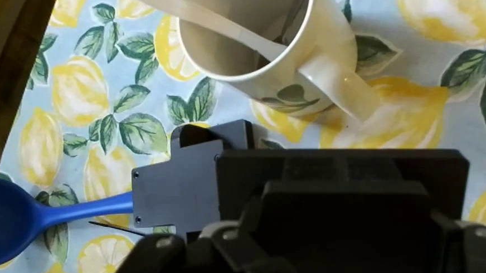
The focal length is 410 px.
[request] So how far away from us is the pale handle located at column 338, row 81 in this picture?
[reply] 21.2 cm.
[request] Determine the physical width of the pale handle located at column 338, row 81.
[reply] 1.8 cm.
